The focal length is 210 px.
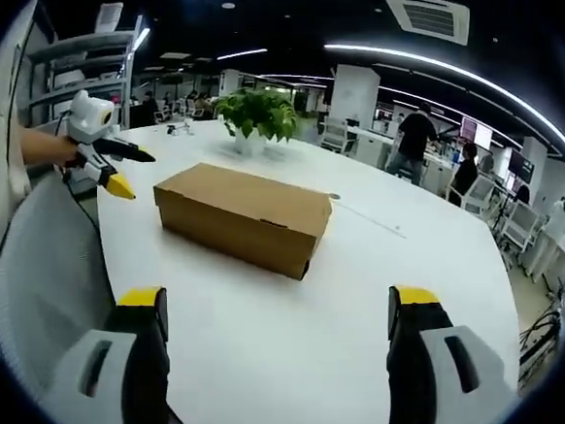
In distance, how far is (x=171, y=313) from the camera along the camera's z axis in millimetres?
218

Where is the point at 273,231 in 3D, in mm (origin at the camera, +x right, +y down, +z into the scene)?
(-13, 27, 281)

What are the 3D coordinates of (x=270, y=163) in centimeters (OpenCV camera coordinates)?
(-4.8, -19.4, 80.0)

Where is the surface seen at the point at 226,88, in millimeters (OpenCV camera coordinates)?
(-1730, -3835, 5380)

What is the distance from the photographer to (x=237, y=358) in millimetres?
189

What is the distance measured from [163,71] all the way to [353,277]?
7.356m

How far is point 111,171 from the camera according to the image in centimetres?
21.4

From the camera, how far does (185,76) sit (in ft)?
16.267

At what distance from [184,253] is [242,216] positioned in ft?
0.436

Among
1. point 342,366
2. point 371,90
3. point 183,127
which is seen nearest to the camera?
point 342,366

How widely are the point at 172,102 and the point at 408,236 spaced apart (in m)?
6.883

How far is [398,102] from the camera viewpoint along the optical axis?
4.621 m

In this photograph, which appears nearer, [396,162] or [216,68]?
[396,162]

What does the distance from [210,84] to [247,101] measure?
20.893 feet

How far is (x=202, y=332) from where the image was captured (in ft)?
0.685

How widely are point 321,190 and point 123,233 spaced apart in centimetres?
55.8

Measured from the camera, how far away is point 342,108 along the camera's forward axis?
497.6 centimetres

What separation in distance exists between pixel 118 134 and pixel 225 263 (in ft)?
4.817

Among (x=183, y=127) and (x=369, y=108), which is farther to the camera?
(x=369, y=108)

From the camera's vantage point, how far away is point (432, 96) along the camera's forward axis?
12.623ft

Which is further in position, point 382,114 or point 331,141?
point 382,114

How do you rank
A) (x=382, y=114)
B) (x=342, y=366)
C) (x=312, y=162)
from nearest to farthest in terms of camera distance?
1. (x=342, y=366)
2. (x=312, y=162)
3. (x=382, y=114)

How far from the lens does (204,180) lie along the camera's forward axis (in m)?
0.367
